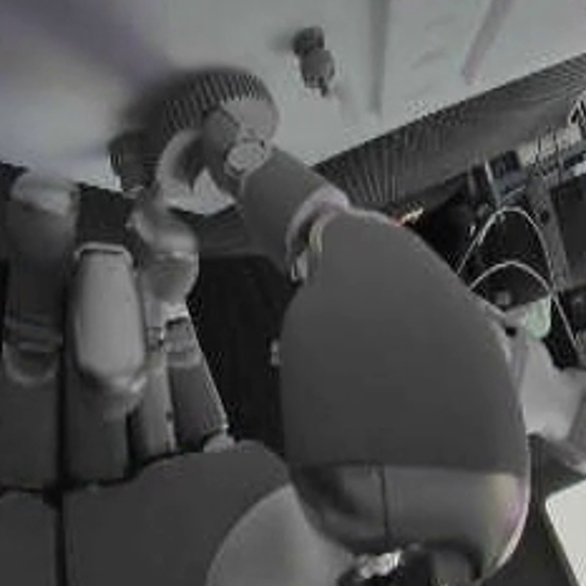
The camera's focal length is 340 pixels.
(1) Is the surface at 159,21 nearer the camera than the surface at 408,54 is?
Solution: Yes
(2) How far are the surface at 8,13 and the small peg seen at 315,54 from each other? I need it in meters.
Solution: 0.102 m
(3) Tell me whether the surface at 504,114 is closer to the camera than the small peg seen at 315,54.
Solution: No
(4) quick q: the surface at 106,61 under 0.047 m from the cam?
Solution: No
